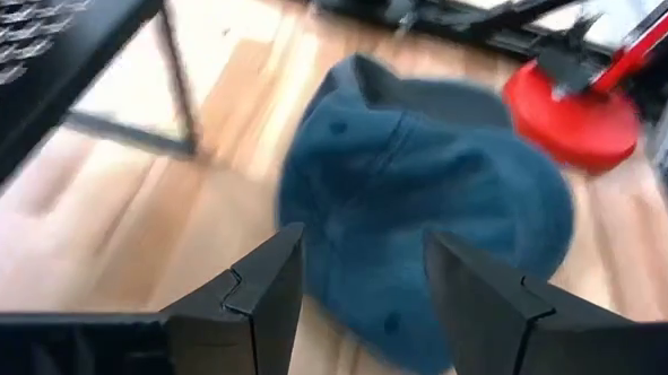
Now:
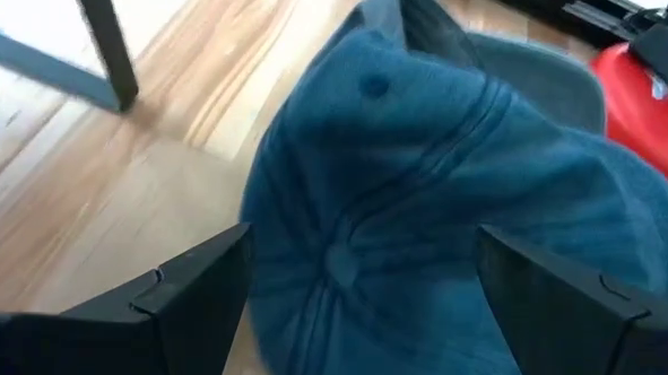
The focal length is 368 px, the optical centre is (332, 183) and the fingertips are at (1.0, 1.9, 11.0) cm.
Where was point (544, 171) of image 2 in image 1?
[444, 164]
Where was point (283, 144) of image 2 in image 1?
[292, 167]
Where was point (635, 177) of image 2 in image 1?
[513, 158]
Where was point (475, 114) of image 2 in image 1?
[396, 134]
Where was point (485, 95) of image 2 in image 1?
[401, 123]
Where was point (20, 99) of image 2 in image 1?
[130, 160]
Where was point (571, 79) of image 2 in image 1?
[476, 101]
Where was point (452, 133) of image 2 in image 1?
[385, 146]
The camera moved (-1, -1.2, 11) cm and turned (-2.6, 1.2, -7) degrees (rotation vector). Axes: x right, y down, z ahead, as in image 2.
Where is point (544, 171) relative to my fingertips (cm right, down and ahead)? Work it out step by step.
Same point in image 1: (444, 164)
Lens distortion: small
With the camera's turn undone = (444, 164) rotated by (2.6, -1.2, 7) degrees = (438, 161)
Disparity in x = 438 - 544 = -106 px
Pixels from centre = 438 - 332 = 106 px
Depth = (focal length × move right - pixels from centre × move ahead) / disparity = (368 × (-1) - 106 × 11) / (-106) = (-368 - 1166) / (-106) = -1534 / (-106) = 14.5 cm
Right of the camera = (x - centre x) × depth / focal length = (544 - 332) × 14.5 / 368 = 8.4 cm
Down from the camera = (y - centre y) × depth / focal length = (171 - 183) × 14.5 / 368 = -0.5 cm
Offset = (right, down, depth) - fingertips = (8.4, -0.5, 14.5) - (1.0, 1.9, 11.0) = (7.4, -2.4, 3.5) cm
Would the fingertips close on that exact spot? no
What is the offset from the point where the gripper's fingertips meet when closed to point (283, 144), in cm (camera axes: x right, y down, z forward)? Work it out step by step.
Same point in image 1: (292, 167)
Lens distortion: small
With the camera's turn undone = (292, 167) rotated by (2.6, -1.2, 7) degrees = (287, 145)
Disparity in x = 287 - 283 = 4 px, too small to triangulate
Estimated depth ≈ 13.5 cm
Right of the camera = (x - centre x) × depth / focal length = (283 - 332) × 13.5 / 368 = -1.8 cm
Down from the camera = (y - centre y) × depth / focal length = (144 - 183) × 13.5 / 368 = -1.4 cm
Offset = (right, down, depth) - fingertips = (-1.8, -1.4, 13.5) - (1.0, 1.9, 11.0) = (-2.8, -3.3, 2.5) cm
Would the fingertips close on that exact spot? no
